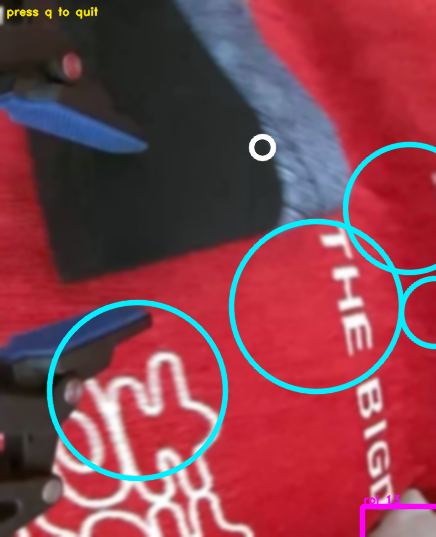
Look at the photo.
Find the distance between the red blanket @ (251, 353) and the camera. The red blanket @ (251, 353) sits about 18.9 cm away.
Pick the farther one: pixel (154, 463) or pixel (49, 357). Pixel (154, 463) sits farther back.
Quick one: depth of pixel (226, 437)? Depth: 17.5 cm.
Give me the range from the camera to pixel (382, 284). 24.1 cm or so.
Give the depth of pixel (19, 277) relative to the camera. It's about 14.8 cm away.
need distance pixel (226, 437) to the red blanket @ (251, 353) That's roughly 4.8 cm.
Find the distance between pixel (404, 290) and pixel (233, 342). Looks like 14.5 cm.
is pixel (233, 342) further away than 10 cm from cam Yep
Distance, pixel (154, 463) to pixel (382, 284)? ~19.1 cm
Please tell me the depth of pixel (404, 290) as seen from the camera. Approximately 24.4 cm.
